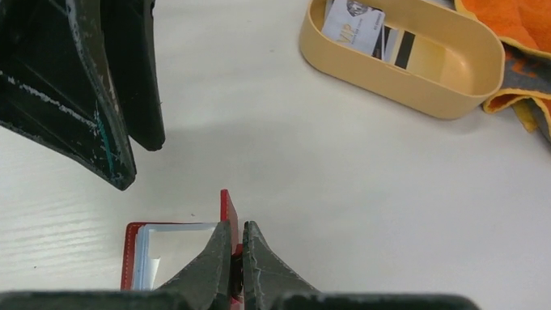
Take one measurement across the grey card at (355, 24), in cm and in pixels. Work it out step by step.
Physical size ≈ 5.5 cm
Opposite edges: (328, 14), (379, 34)
Size in pixels = √((379 − 328)² + (34 − 14)²) = 55 px
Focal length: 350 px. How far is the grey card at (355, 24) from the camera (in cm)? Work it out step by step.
Depth = focal length × physical size / size in pixels = 350 × 5.5 / 55 = 35.0 cm
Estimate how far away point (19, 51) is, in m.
0.14
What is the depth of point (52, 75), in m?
0.15
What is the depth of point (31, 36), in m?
0.14
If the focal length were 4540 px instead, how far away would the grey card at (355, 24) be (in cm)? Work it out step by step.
Depth = focal length × physical size / size in pixels = 4540 × 5.5 / 55 = 454.0 cm
